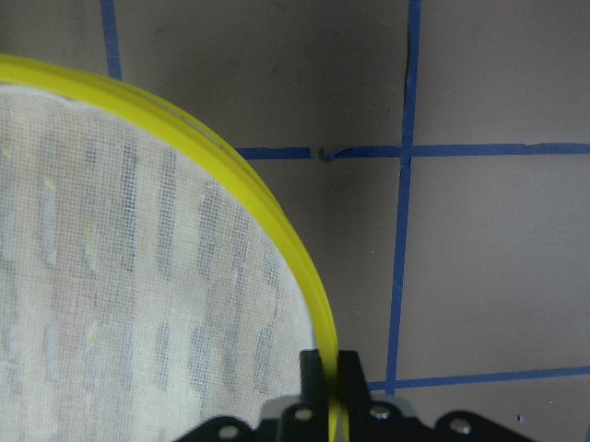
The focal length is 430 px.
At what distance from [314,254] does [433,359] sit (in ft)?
0.56

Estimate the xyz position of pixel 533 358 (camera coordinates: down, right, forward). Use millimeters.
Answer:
(148, 245, 447)

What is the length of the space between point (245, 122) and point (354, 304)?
0.20 m

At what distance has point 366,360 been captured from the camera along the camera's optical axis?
0.43 meters

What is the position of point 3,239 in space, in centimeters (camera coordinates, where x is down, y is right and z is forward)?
(0.8, -11.0, 15.7)

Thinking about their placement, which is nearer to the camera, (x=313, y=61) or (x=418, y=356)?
(x=313, y=61)

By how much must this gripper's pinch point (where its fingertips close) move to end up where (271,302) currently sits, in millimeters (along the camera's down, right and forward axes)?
(-28, -22, 2)

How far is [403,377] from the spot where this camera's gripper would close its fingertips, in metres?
0.31

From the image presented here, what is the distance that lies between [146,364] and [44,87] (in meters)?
0.12

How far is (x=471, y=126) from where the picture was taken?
1.215 feet

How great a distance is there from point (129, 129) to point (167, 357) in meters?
0.10

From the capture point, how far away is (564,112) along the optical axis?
37.3 centimetres

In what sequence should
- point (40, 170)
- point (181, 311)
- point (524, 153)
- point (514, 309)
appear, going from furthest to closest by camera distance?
point (514, 309)
point (524, 153)
point (181, 311)
point (40, 170)

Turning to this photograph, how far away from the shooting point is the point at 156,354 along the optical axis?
178 mm

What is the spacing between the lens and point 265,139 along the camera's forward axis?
0.36 m

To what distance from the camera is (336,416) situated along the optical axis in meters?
0.15

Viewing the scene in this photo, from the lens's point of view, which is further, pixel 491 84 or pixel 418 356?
pixel 418 356

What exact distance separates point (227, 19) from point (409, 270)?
0.886ft

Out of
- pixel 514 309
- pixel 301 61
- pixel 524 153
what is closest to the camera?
pixel 301 61

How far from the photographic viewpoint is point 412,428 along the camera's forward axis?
0.11 m

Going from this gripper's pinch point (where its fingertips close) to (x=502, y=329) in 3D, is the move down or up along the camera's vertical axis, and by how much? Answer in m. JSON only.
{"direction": "down", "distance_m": 0.053}

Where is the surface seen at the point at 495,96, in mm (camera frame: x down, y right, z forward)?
(-105, 167, 365)

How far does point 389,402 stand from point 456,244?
31.0 centimetres

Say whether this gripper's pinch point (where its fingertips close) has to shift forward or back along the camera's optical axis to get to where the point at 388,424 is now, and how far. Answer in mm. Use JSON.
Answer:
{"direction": "back", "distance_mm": 52}

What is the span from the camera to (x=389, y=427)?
10.6 centimetres

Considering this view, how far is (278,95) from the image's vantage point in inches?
13.77

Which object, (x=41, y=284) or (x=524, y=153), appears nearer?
(x=41, y=284)
